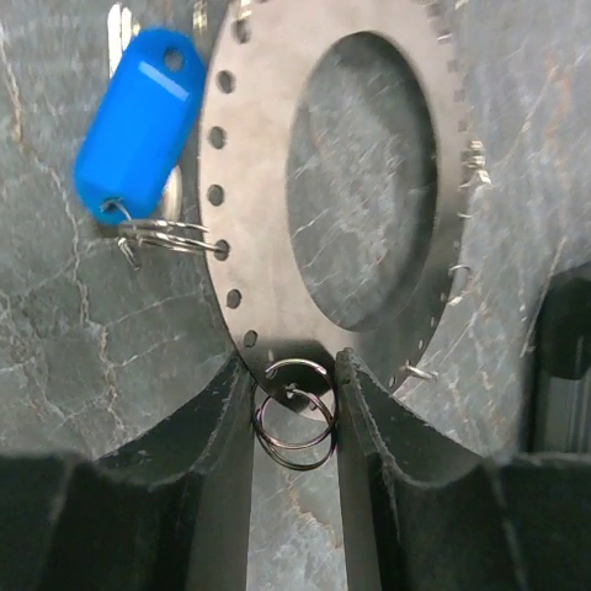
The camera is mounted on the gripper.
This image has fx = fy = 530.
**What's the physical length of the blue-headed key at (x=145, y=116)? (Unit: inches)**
1.9

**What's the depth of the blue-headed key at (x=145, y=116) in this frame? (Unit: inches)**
4.7

